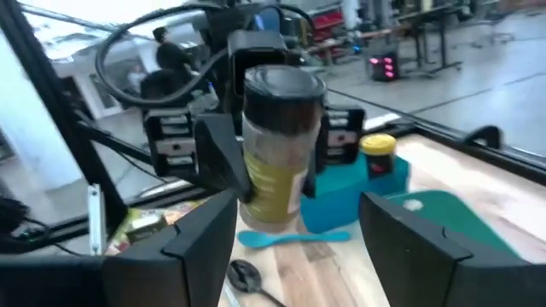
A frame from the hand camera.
What displacement of the teal spoon at (252, 239), in camera-frame left/right, up/down and forward/back, would make it coincide with the black spoon at (243, 273)? I need it in centimetres. Use signs: + is right and up and forward. Answer in JSON. Answer: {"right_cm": -0.7, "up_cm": -2.2, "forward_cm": -7.7}
Considering the location of the black lid at (285, 90), what displacement along the camera's left/right, up/down and forward/back would the black spoon at (243, 273) need to reach it? I need it in centimetres. Positive means right and up and forward. Answer in JSON. Answer: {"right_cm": 4.5, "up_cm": 18.8, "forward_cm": -23.1}
